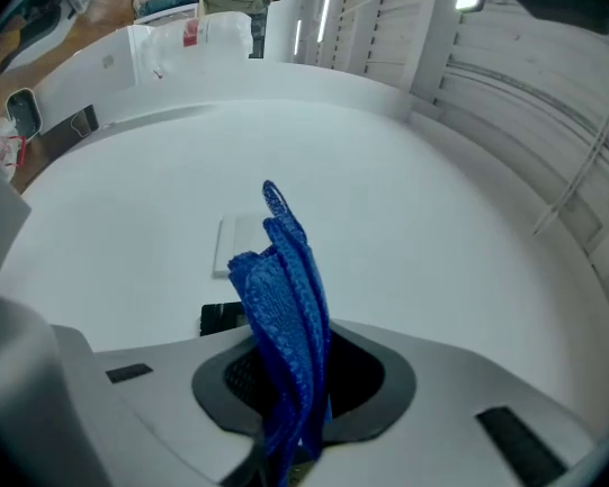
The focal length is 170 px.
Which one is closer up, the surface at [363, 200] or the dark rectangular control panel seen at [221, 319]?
the dark rectangular control panel seen at [221, 319]
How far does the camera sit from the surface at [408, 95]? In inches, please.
about 46.9 inches
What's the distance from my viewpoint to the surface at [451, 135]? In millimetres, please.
about 942 millimetres
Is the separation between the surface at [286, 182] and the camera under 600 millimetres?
yes
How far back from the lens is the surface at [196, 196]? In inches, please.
about 9.8 inches
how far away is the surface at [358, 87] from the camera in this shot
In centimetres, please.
about 107.0 centimetres
